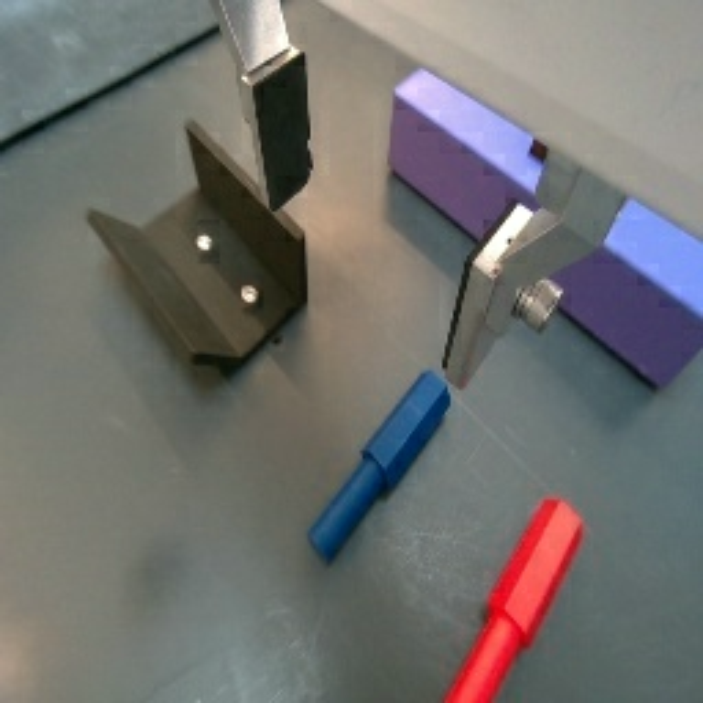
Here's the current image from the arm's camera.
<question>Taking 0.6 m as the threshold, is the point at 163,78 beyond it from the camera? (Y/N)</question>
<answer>N</answer>
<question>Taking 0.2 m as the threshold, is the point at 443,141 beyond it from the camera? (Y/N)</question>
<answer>Y</answer>
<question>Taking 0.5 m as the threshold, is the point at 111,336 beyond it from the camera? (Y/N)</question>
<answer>N</answer>
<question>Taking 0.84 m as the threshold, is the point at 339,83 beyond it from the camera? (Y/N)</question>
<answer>N</answer>
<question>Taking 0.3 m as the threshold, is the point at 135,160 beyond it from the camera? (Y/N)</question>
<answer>Y</answer>
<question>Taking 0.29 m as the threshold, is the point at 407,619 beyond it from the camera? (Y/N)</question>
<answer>N</answer>
